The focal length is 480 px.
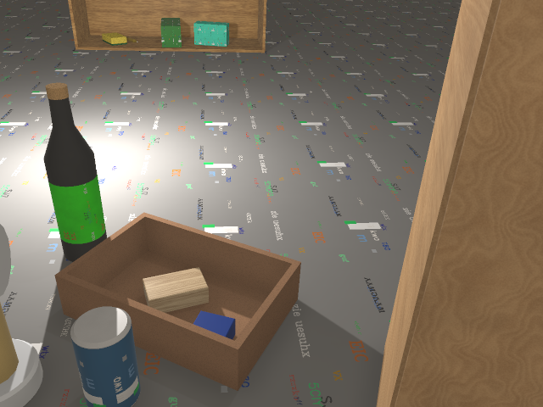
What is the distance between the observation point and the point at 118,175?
44.29 inches

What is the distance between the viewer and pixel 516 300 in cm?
30.4

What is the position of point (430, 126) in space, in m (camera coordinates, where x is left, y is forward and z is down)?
(-0.494, 1.498, -0.239)

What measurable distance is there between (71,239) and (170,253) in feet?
0.55

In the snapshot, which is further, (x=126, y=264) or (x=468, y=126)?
(x=126, y=264)

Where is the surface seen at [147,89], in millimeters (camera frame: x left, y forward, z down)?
(440, 1704, -404)

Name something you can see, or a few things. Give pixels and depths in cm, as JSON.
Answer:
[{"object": "can", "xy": [106, 357], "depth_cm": 53.1}, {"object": "bottle", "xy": [72, 180], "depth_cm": 75.9}, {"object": "block", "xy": [176, 290], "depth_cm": 73.3}]

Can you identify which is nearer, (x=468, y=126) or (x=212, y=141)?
(x=468, y=126)

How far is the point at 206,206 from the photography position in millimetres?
1021

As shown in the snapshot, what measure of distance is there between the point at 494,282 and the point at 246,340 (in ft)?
1.20

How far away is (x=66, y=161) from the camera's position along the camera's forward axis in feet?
2.44

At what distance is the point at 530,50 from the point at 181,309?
2.036 feet

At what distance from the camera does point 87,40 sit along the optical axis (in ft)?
7.49

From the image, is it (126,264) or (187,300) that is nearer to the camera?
(187,300)

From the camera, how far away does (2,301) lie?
746 millimetres

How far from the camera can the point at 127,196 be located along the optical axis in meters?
1.04

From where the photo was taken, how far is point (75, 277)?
0.69 metres

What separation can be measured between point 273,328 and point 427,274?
16.22 inches
